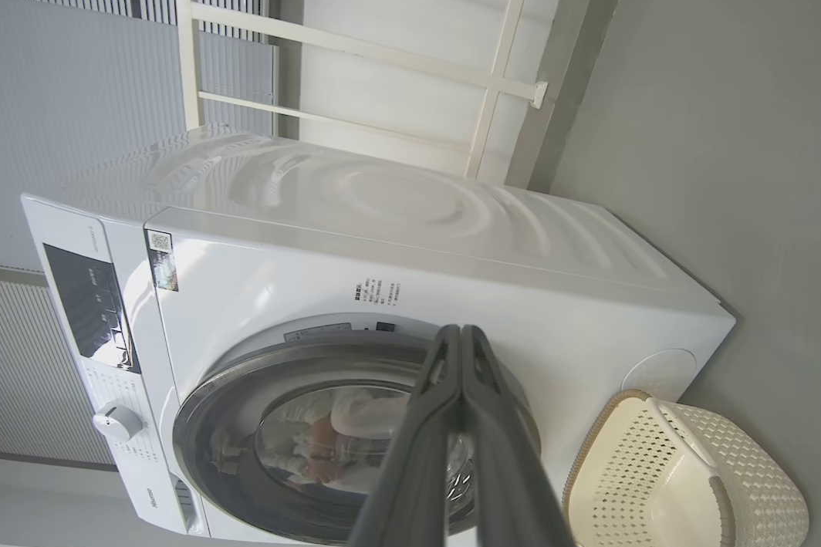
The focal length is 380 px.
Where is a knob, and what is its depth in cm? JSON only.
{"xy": [116, 421], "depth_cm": 42.4}
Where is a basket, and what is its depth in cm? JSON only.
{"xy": [680, 475], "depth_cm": 51.4}
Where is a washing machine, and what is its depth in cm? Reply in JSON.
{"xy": [434, 252], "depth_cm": 41.4}
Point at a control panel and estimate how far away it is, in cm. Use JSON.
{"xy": [86, 305], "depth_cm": 37.0}
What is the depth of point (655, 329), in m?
0.432
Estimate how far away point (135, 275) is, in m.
0.354
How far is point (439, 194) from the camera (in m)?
0.582
